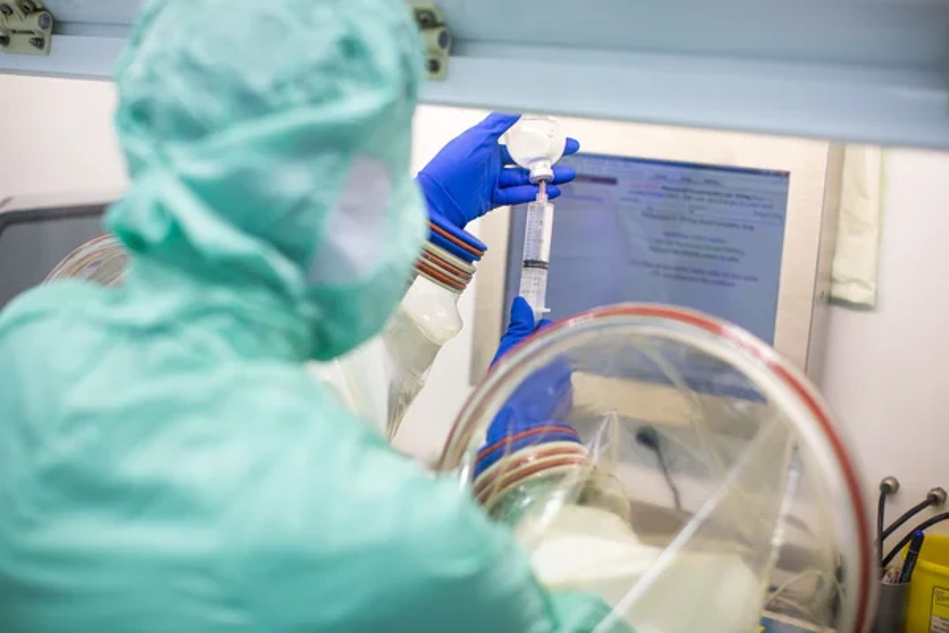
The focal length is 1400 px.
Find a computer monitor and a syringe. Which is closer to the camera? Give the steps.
Computer monitor: pixel (680, 233), depth ≈ 171.3 cm
Syringe: pixel (536, 252), depth ≈ 136.5 cm
Compare the depths: 136.5 < 171.3
Closer to the camera: syringe
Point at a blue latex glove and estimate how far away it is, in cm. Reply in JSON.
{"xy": [483, 174], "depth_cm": 137.1}
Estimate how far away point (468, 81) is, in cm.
105.4
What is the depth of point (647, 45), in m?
1.006
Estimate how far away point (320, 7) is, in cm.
91.8
